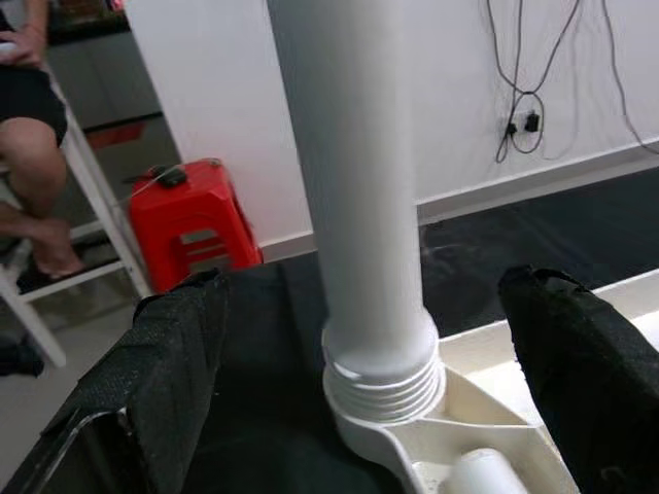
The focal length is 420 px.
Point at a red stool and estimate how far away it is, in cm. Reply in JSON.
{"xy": [202, 205], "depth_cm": 109.4}
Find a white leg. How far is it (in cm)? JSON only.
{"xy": [24, 311], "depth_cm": 123.8}
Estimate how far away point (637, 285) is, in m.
0.23
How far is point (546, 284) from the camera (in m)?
0.08
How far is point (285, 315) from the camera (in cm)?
27.8
